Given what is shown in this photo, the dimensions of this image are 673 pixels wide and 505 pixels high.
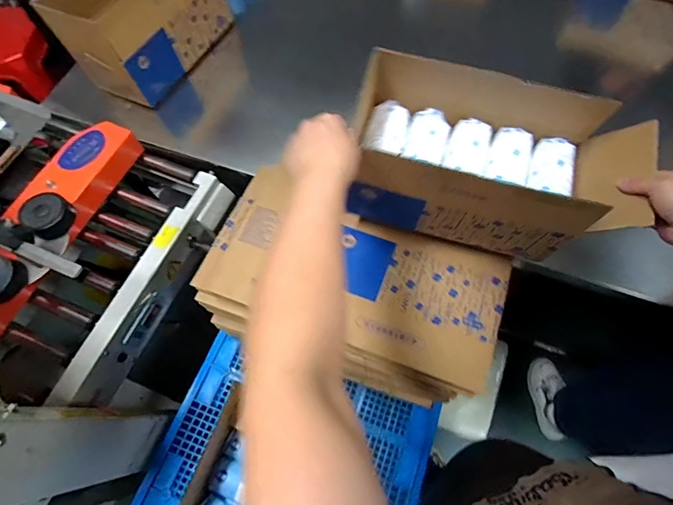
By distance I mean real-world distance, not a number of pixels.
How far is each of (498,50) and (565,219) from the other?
4.553 feet

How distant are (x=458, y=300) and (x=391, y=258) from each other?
0.13m

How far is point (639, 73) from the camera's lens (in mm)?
1144

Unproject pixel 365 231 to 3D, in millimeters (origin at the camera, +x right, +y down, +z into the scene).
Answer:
(54, -39, 689)

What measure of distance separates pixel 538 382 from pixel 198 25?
1.41 meters

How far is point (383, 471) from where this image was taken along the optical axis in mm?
784

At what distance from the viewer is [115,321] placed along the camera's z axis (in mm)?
715

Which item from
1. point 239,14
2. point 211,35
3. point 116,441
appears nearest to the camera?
point 116,441

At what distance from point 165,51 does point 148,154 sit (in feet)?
0.74

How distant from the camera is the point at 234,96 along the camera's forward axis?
1068 millimetres

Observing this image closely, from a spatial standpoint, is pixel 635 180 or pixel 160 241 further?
pixel 160 241

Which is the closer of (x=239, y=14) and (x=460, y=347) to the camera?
(x=460, y=347)

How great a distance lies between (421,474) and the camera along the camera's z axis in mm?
786

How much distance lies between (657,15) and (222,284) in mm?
1301

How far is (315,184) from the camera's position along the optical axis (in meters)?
0.35

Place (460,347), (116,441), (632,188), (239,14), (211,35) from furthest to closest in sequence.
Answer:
1. (239,14)
2. (211,35)
3. (116,441)
4. (460,347)
5. (632,188)

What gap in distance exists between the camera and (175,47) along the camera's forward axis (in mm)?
855

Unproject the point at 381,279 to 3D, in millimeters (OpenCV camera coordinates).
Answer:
(79, 47, 653)

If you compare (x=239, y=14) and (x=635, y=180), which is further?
(x=239, y=14)

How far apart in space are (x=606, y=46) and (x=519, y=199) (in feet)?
3.65

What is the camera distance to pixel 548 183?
1.743ft

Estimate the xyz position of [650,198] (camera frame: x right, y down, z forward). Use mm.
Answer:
(375, -65, 435)

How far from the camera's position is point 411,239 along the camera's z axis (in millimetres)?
676
